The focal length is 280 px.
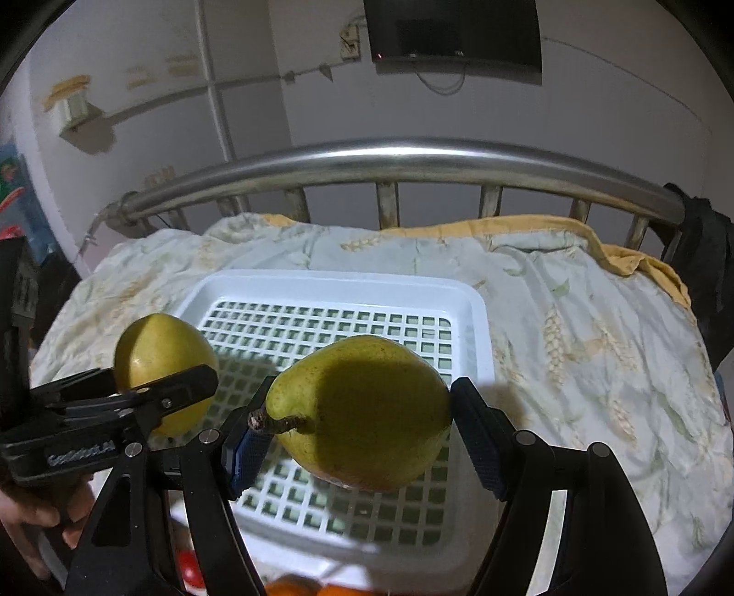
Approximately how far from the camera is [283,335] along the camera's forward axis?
26.5cm

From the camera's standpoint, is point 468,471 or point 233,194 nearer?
point 468,471

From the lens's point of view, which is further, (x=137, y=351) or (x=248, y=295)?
(x=248, y=295)

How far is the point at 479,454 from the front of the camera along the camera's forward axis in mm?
75

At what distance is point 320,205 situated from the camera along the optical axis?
1.449m

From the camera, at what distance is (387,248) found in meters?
0.348

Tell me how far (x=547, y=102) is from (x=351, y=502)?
1.547m

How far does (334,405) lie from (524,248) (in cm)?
34.3

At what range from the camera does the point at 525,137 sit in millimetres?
1017

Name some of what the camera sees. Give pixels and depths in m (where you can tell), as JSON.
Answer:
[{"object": "curved metal bed rail", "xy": [413, 160], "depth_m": 0.312}, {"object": "dark screen", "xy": [453, 36]}, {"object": "pale bedspread", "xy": [596, 330], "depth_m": 0.224}, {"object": "short brown stem", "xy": [275, 421]}]

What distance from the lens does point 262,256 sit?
1.155 feet

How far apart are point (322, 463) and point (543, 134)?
5.007 feet

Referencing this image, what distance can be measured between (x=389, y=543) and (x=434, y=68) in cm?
147.3

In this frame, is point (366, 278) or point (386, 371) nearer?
point (386, 371)

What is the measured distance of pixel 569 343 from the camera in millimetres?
220

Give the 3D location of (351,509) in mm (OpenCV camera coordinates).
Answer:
(-9, 135, 152)

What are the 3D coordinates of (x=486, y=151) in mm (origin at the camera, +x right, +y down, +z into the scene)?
(150, -191, 287)

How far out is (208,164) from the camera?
2.631 ft
